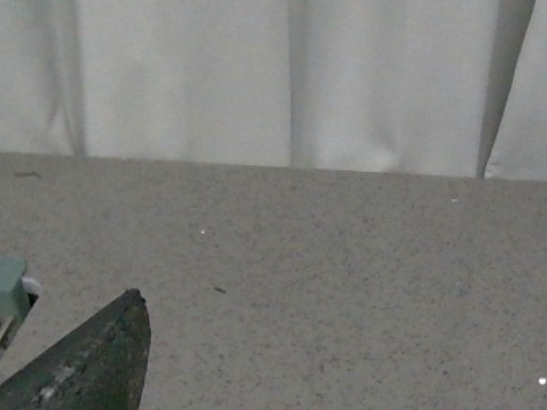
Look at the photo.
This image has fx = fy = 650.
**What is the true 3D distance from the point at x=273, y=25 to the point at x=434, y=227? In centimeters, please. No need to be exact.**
About 23 centimeters, straight-line.

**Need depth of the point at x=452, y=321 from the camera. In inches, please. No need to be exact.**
Roughly 19 inches from the viewpoint.

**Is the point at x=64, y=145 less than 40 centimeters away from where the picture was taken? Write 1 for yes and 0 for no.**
0

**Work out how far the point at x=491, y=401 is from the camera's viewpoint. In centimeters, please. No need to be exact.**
Close to 41 centimeters.

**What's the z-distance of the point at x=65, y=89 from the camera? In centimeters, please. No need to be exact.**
I'd say 66 centimeters.

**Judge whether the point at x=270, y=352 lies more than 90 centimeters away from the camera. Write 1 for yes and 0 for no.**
0

